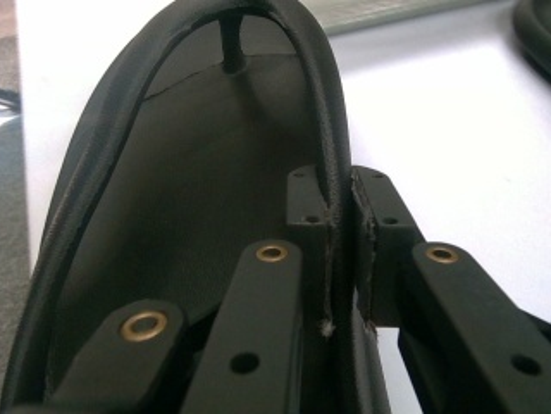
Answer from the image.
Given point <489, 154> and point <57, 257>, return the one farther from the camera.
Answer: Point <489, 154> is farther.
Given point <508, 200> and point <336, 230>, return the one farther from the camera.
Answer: Point <508, 200> is farther.
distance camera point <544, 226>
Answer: 17.5 centimetres or so.
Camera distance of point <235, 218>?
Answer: It's roughly 15.6 centimetres from the lens.
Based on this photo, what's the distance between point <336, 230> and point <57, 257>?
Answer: They're about 8.2 centimetres apart.
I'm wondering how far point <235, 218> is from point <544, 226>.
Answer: My estimate is 15.3 centimetres.
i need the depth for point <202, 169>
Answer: Roughly 17.5 centimetres.
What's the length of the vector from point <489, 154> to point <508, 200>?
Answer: roughly 3.1 centimetres
